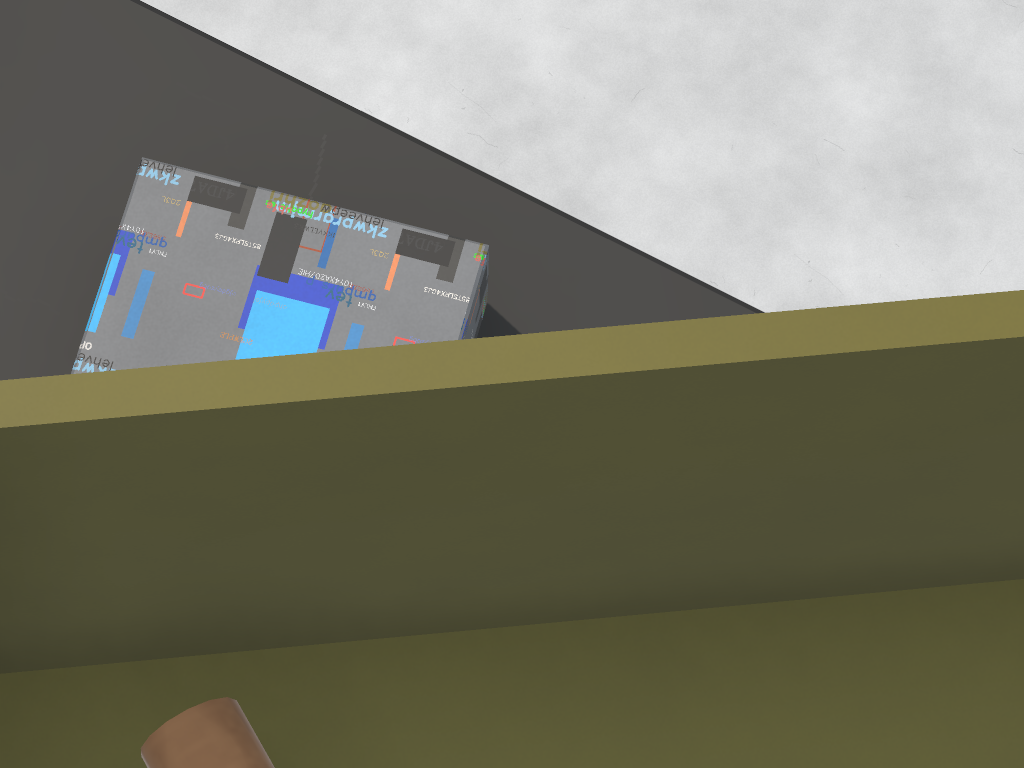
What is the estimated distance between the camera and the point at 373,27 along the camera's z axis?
72.82 inches

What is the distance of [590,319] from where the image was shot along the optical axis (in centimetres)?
90.9

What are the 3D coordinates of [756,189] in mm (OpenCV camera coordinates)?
(120, -95, 1823)

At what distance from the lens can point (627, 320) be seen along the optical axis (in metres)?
0.909

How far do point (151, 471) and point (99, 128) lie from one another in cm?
19.5

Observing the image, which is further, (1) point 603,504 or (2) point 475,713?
(2) point 475,713

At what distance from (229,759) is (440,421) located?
127 mm

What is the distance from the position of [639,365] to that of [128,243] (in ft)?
0.627

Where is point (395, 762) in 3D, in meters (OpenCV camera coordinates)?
(-0.027, 0.088, 0.867)

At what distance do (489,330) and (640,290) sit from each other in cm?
3.9

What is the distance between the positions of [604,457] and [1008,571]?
149mm

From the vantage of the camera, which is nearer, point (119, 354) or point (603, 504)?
point (603, 504)

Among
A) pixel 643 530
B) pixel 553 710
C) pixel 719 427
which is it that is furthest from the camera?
pixel 553 710

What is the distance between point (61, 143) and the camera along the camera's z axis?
923 millimetres

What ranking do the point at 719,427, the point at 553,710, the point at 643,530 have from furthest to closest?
the point at 553,710, the point at 643,530, the point at 719,427

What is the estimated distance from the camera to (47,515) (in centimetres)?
76.8

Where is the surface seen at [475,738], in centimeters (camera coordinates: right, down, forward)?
(-0.9, 8.3, 86.9)

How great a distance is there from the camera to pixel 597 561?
2.746 ft

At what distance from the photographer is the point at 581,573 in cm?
84.4

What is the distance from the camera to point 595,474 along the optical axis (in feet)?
2.557

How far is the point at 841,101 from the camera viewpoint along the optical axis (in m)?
1.840

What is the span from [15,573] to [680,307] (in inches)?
7.61
